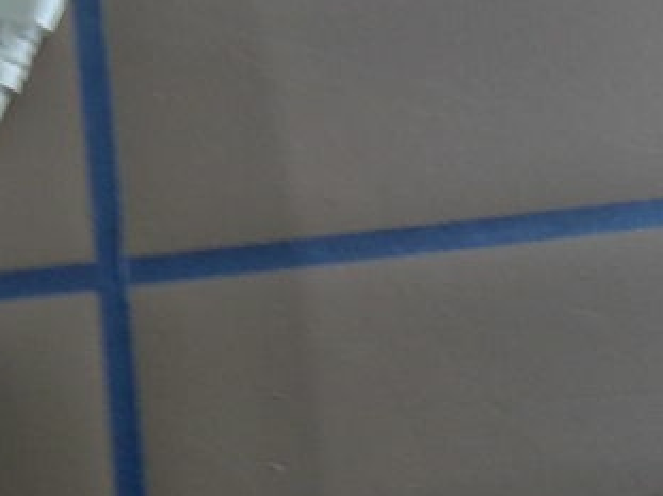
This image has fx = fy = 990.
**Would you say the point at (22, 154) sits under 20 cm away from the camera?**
nope

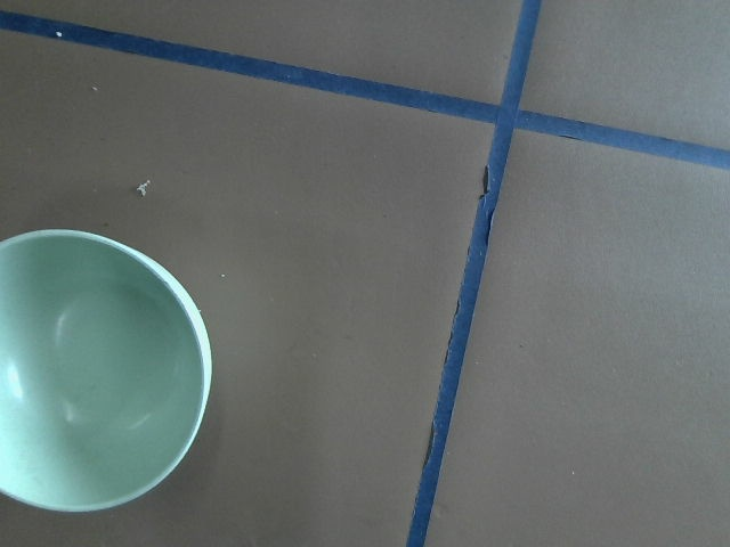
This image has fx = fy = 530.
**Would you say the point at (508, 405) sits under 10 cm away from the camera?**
nope

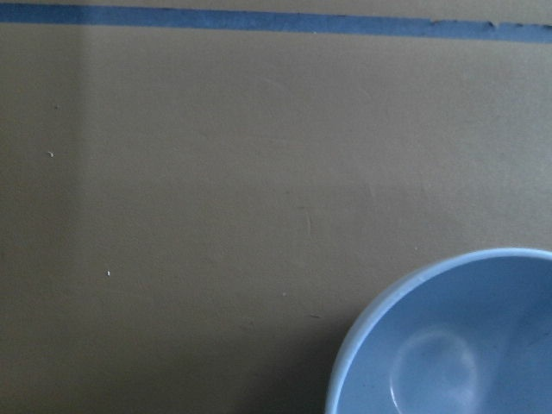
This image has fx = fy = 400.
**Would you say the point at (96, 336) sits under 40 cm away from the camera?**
yep

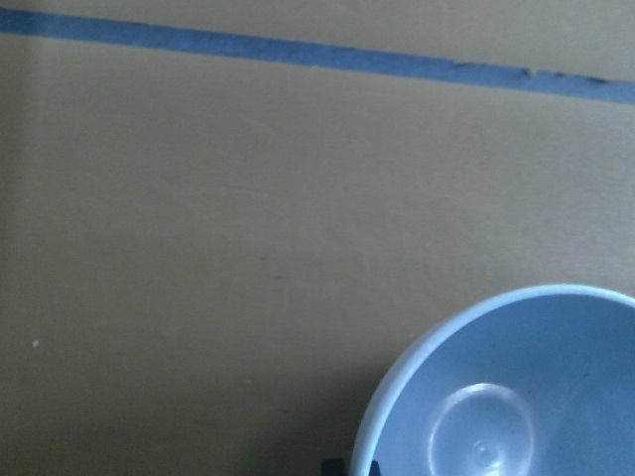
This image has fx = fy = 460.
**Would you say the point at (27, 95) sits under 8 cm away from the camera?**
nope

